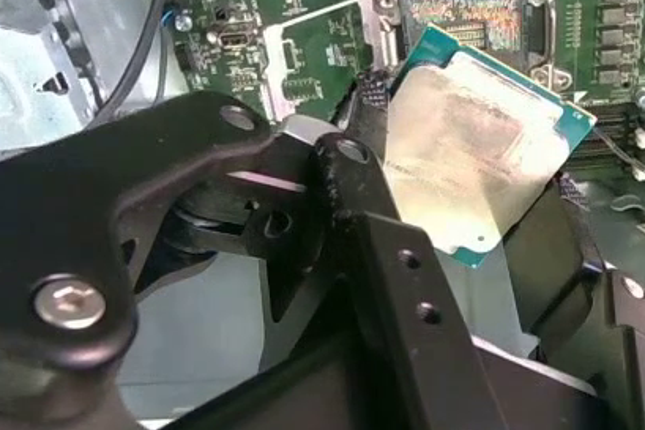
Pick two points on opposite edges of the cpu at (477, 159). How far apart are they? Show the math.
True span ≈ 4.2 cm
Endpoints: (389, 107), (540, 196)
Span in the image = √((540 - 389)² + (196 - 107)²) = 175 px
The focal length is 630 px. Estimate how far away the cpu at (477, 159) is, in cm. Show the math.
Depth = focal length · true span / span in the image = 630 · 4.2 / 175 = 15.1 cm
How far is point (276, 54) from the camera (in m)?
0.258
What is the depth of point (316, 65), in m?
0.313
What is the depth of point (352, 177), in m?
0.104
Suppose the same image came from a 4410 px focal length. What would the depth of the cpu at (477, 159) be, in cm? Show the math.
Depth = focal length · true span / span in the image = 4410 · 4.2 / 175 = 105.8 cm
